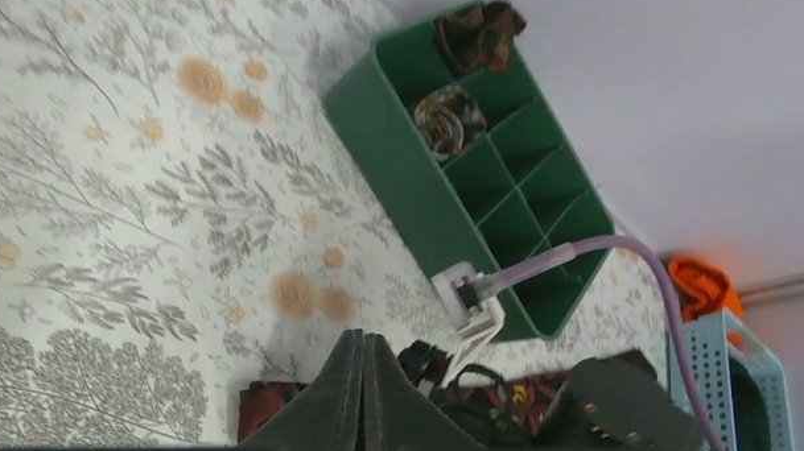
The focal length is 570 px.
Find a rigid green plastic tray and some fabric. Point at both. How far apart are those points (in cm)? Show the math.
Rigid green plastic tray: pixel (444, 199), depth ≈ 47.8 cm
Fabric: pixel (448, 116), depth ≈ 53.3 cm
Difference across the image ≈ 8.6 cm
Depth difference = 53.3 − 47.8 = 5.5 cm
Straight-line distance = √(difference across the image² + depth difference²) = √(8.6² + 5.5²) = 10.2 cm
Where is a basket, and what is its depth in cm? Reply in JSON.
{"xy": [708, 330], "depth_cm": 80.2}
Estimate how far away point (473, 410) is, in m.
0.327
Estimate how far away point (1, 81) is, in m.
0.347
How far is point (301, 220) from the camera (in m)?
0.466
